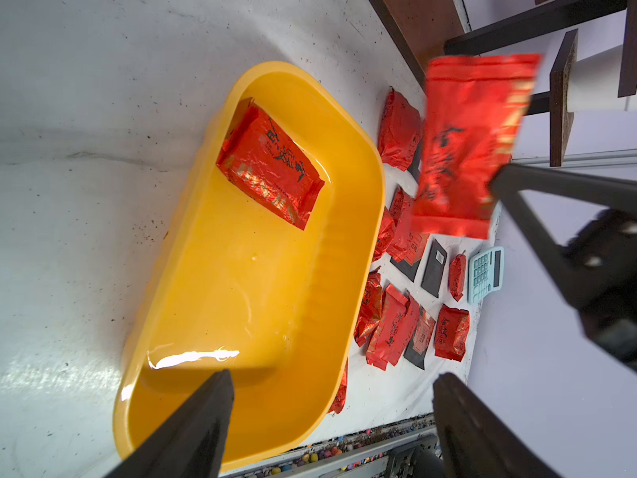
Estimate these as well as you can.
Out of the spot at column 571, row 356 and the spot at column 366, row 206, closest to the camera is the spot at column 366, row 206.
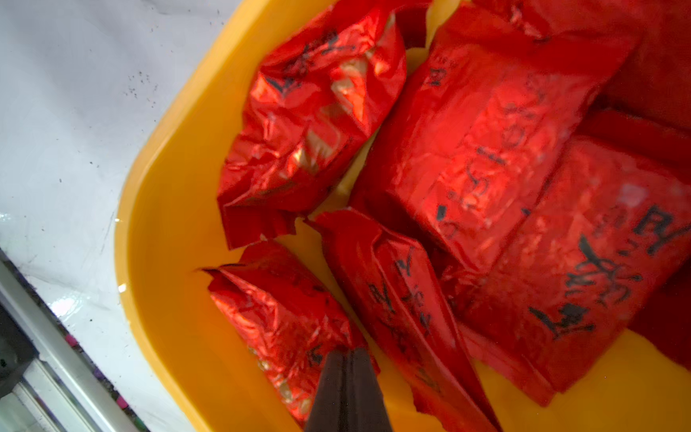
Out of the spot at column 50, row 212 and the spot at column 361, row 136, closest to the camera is the spot at column 361, row 136.
